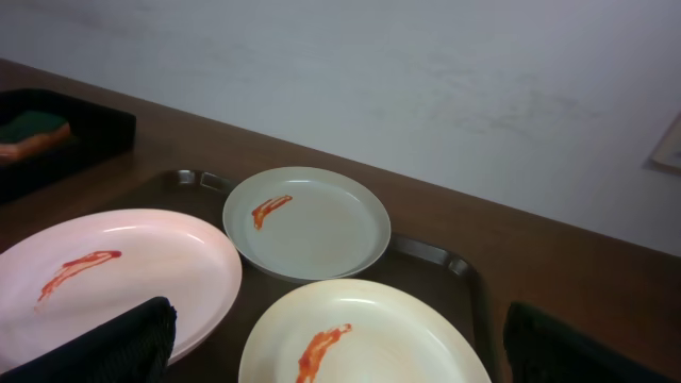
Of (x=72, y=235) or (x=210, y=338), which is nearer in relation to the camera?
(x=210, y=338)

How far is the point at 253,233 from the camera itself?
1.253ft

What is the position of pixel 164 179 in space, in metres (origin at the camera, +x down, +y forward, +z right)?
(-0.014, 0.438, -0.220)

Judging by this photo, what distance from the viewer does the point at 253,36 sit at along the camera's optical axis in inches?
23.24

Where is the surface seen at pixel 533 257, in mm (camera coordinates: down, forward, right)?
(94, 476, 272)

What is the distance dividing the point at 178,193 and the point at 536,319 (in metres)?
0.429

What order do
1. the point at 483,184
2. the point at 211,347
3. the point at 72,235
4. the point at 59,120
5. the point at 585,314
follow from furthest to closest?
the point at 483,184 → the point at 59,120 → the point at 585,314 → the point at 72,235 → the point at 211,347

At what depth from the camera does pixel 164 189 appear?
1.417 feet

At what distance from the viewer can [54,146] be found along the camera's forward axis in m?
0.460

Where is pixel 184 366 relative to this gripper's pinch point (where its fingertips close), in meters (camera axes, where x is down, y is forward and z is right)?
(0.093, 0.154, -0.111)

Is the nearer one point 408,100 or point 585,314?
point 585,314

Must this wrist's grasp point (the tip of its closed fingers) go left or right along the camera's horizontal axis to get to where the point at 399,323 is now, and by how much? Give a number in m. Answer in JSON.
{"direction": "right", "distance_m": 0.056}

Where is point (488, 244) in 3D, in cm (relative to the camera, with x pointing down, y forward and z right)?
(7.6, 48.5, 21.4)

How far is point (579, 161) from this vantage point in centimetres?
55.2

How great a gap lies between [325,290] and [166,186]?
258 millimetres

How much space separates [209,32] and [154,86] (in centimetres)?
16.6

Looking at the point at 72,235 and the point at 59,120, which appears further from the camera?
the point at 59,120

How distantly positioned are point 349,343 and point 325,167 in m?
0.346

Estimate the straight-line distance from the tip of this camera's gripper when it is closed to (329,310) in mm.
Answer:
225

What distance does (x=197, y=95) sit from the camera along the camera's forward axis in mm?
659

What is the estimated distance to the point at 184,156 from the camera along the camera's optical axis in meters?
0.519

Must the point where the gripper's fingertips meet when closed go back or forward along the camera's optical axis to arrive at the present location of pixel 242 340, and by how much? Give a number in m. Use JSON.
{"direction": "forward", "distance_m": 0.181}

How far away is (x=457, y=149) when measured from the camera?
0.589m

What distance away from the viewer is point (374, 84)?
0.577 m

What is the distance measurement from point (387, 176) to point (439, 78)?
0.182 m

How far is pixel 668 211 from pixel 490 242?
12.84 inches

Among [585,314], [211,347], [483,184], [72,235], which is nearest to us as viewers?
[211,347]
